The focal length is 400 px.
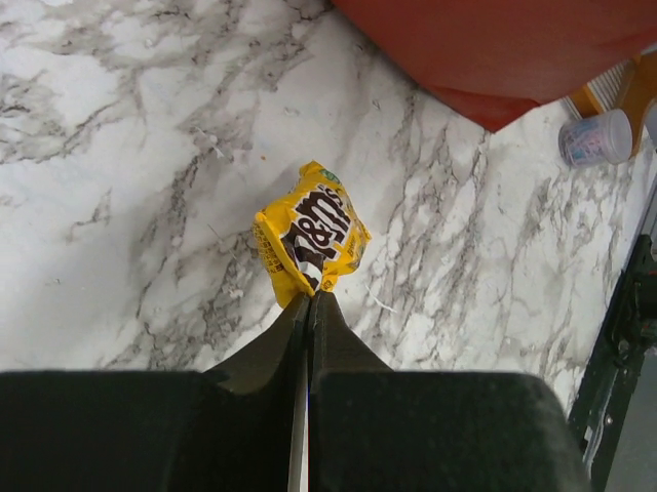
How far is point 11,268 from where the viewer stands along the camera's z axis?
0.615 ft

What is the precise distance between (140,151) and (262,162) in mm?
73

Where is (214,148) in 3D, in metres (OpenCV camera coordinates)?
(-0.072, -0.063, 0.244)

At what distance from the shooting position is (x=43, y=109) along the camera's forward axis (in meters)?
0.197

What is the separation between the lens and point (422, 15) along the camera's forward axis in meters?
0.235

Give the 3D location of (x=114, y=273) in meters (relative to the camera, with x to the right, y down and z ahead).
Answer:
(-0.115, 0.011, 0.211)

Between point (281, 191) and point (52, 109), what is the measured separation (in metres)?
0.131

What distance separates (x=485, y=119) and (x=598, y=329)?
1.083 feet

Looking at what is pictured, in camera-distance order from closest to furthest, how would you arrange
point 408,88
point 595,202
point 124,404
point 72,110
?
point 124,404 → point 72,110 → point 408,88 → point 595,202

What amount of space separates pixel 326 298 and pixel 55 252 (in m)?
0.150

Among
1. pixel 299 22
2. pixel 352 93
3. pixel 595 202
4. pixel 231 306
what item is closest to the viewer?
pixel 231 306

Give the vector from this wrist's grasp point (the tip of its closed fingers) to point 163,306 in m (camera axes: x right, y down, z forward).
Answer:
(-0.087, 0.013, 0.075)

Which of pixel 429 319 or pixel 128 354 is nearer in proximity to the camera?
pixel 128 354

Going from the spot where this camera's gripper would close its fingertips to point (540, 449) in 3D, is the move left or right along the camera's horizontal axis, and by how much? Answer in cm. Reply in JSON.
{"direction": "right", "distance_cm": 2.3}

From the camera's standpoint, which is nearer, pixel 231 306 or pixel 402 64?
pixel 231 306

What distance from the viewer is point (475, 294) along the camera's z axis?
37.7cm

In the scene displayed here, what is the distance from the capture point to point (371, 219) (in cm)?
31.1

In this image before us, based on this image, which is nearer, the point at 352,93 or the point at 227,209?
the point at 227,209

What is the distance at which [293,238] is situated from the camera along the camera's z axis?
15.6 cm

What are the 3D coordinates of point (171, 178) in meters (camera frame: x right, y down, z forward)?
(-0.092, -0.042, 0.230)

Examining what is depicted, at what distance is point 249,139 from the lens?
0.846 ft

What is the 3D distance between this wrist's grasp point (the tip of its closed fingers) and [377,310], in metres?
0.168

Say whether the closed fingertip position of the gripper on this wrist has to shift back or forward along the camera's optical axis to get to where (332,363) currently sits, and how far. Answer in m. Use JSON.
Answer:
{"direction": "back", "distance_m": 0.067}

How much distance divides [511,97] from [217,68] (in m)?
0.239

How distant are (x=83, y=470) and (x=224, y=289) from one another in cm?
22.0

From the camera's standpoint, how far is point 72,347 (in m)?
0.199

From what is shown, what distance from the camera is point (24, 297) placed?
0.190m
